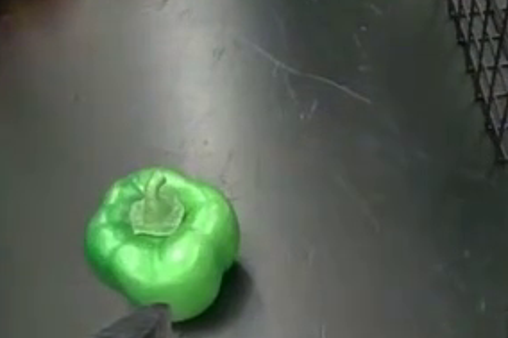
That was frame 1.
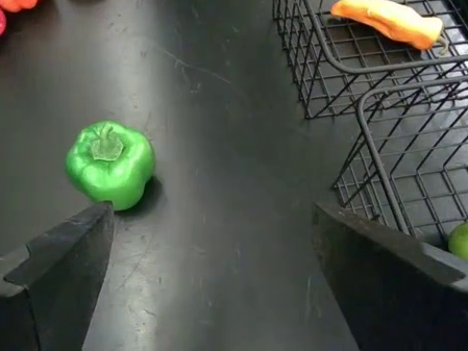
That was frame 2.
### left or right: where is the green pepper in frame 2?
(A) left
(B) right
A

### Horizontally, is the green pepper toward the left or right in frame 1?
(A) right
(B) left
B

